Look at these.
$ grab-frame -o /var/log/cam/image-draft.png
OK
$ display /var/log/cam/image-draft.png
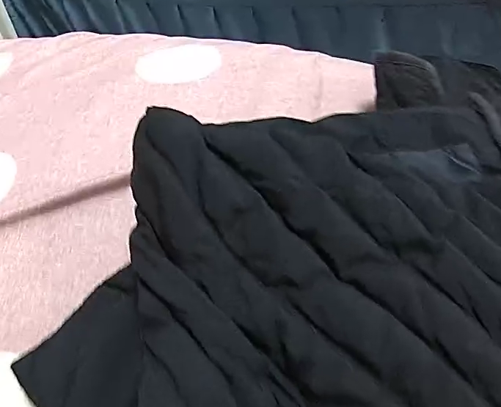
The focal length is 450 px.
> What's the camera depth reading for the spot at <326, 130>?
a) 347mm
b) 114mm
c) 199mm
c) 199mm
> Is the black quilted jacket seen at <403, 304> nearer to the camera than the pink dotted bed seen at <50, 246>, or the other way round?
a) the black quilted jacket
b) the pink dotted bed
a) the black quilted jacket
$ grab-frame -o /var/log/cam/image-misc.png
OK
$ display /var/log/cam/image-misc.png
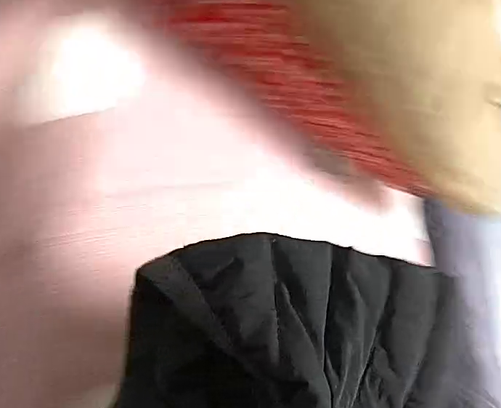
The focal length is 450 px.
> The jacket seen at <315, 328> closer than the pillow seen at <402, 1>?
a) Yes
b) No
a) Yes
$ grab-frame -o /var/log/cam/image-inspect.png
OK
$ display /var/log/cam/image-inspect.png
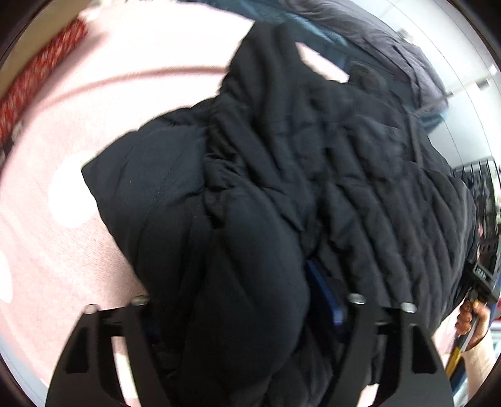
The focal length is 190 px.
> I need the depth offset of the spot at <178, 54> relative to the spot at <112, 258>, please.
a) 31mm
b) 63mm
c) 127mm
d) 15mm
a) 31mm
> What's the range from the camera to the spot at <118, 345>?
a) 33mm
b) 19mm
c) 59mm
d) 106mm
d) 106mm
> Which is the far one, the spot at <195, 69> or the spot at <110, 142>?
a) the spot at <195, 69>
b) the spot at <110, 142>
a) the spot at <195, 69>
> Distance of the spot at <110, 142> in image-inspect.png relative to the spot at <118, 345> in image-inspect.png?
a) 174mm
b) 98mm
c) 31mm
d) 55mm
a) 174mm
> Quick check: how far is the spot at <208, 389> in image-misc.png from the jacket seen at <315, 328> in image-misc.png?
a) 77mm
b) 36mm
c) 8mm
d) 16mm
b) 36mm
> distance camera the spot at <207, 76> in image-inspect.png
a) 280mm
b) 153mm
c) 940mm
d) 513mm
b) 153mm
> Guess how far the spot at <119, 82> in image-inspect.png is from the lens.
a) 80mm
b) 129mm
b) 129mm
